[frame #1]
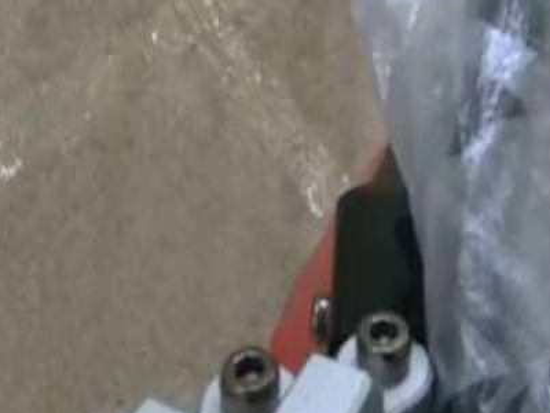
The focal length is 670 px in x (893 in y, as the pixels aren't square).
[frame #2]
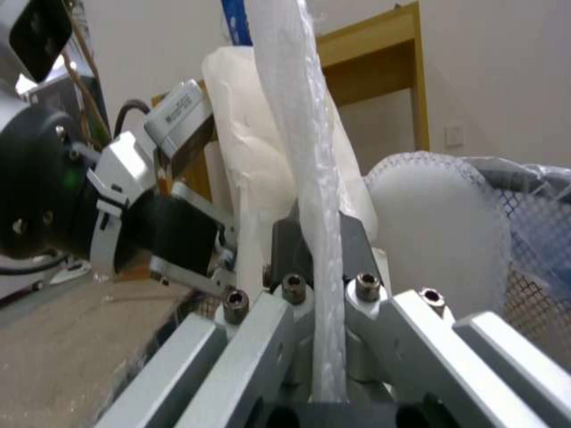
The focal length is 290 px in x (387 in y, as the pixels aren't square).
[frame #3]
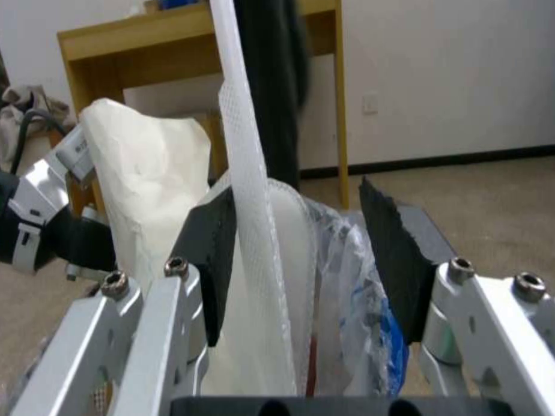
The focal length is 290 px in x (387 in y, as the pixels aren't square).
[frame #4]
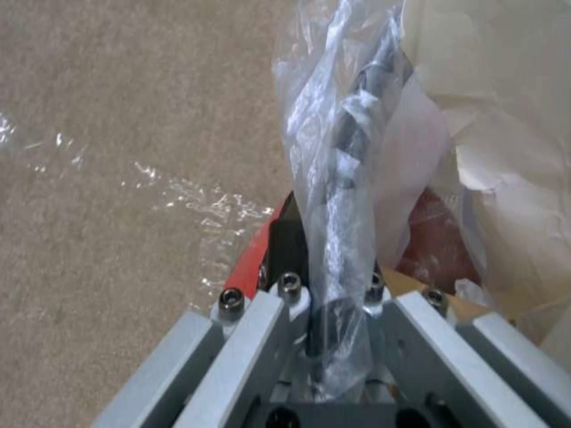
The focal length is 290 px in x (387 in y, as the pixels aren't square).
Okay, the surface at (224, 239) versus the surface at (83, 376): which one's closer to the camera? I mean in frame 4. surface at (83, 376)
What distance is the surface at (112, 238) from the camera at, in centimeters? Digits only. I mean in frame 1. 50.3
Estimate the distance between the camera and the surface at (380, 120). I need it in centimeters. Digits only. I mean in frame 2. 164.3
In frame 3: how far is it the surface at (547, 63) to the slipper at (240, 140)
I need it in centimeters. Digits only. 217.6
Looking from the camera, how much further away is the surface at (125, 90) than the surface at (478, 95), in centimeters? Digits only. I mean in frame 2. 53.3
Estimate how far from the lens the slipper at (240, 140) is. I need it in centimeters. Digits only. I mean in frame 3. 12.1
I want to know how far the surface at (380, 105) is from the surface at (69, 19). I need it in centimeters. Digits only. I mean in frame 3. 191.1
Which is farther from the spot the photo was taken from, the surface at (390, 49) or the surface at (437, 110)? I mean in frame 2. surface at (437, 110)
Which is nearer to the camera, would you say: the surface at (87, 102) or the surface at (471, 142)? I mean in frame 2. surface at (471, 142)
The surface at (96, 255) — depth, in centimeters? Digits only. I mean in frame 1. 49.7
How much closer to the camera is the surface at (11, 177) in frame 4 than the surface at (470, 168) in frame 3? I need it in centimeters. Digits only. 135.5
